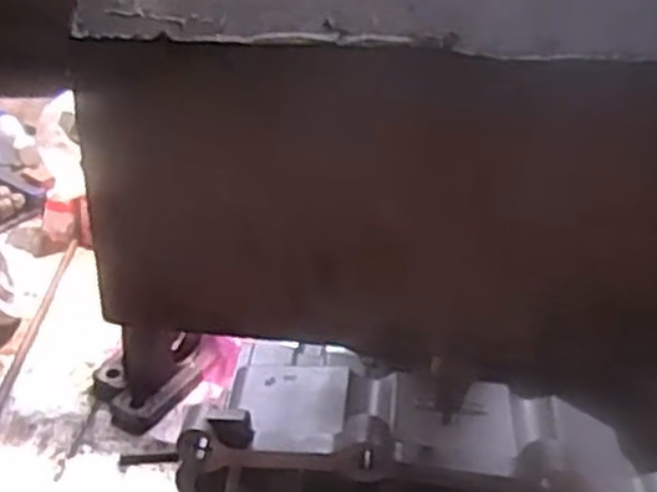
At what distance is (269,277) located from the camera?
0.978 ft

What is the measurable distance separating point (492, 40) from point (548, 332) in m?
0.102

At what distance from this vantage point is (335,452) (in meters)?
0.415

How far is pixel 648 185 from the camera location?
0.267 m

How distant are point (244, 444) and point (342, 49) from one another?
0.230 metres

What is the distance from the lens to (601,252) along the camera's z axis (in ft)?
0.934

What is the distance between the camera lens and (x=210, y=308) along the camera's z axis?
306mm

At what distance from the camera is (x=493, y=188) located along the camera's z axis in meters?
0.276

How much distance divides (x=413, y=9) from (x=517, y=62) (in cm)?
3.1

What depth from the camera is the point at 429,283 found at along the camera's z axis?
30.2cm

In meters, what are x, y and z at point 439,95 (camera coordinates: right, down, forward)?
(0.028, -0.040, 0.258)

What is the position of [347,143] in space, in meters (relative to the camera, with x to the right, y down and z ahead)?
(0.004, -0.029, 0.267)

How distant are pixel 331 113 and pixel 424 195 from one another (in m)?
0.040

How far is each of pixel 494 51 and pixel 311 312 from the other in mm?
105

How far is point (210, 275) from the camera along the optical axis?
0.296 metres

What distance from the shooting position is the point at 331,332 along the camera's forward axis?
1.040ft

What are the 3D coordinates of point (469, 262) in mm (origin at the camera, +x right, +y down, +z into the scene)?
(41, 5, 295)
